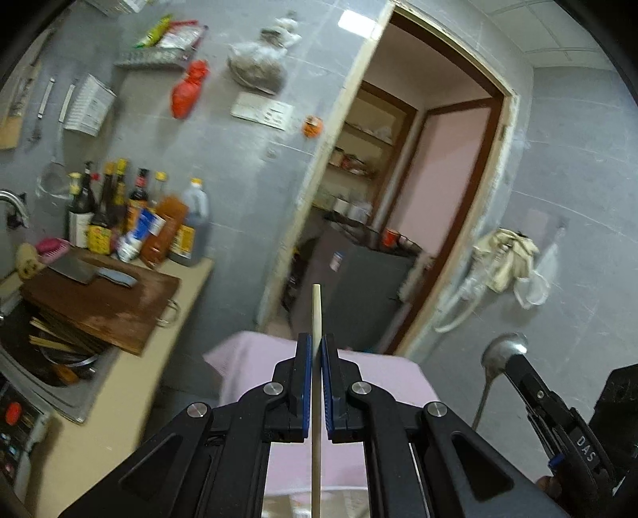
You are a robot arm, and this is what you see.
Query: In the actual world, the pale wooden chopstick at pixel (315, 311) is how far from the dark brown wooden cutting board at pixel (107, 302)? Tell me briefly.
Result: approx 469 millimetres
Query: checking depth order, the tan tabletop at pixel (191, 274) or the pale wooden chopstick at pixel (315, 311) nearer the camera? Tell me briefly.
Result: Going with the pale wooden chopstick.
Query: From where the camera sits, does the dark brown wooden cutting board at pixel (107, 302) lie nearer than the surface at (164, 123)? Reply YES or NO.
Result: YES
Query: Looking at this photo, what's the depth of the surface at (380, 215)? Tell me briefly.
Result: About 2019 millimetres.
